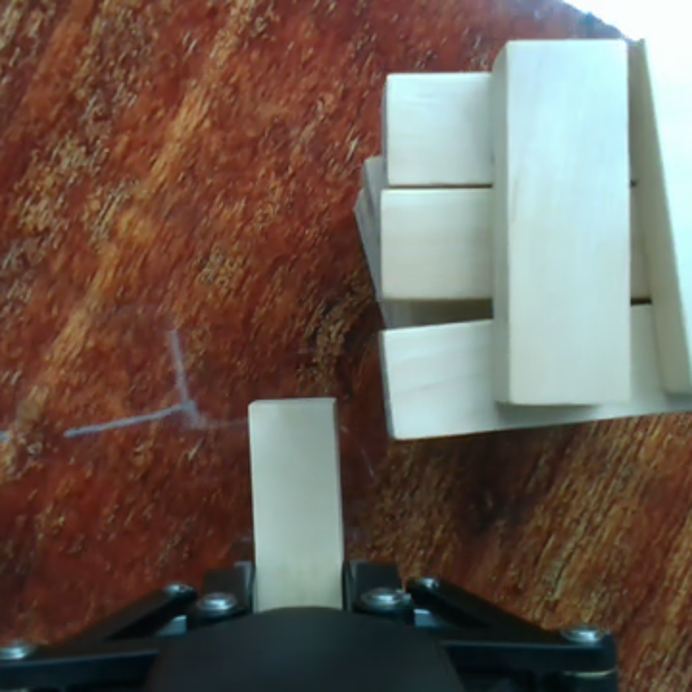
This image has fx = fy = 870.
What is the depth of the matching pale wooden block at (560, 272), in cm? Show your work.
Actual size: about 7.5 cm
Endpoints: (560, 41), (560, 404)
Size in pixels = 404 - 41 = 363 px
Distance from the camera = focal length * actual size / size in pixels = 870 * 7.5 / 363 = 18.0 cm
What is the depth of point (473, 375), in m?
0.19
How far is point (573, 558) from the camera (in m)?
0.28
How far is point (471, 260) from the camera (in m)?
0.19
